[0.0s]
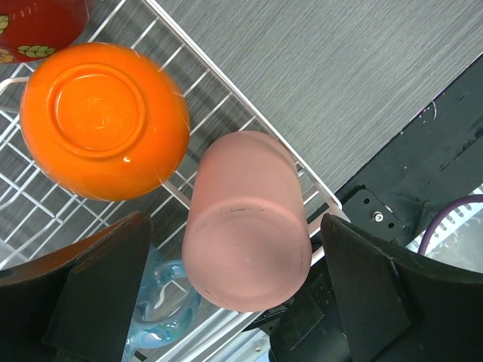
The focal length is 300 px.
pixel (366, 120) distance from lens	29 cm.
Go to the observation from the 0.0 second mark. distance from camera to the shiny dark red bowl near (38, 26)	18 cm.
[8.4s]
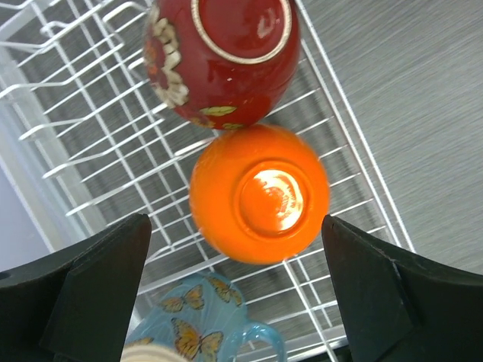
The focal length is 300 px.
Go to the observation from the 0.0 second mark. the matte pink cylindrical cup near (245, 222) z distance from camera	13 cm.
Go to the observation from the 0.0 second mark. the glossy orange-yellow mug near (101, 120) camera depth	18 cm.
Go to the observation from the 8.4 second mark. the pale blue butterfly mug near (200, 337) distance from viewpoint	21 cm.
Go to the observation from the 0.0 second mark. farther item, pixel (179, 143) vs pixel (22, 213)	Pixel (22, 213).
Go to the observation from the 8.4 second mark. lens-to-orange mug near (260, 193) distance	20 cm.
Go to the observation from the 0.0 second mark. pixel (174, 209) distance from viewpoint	31 cm.
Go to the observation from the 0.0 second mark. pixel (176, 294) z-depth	32 cm.
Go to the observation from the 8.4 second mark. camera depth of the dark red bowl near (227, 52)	17 cm.
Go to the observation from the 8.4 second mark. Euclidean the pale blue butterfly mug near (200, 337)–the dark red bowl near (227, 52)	19 cm.
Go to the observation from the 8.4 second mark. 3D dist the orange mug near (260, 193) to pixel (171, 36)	11 cm.
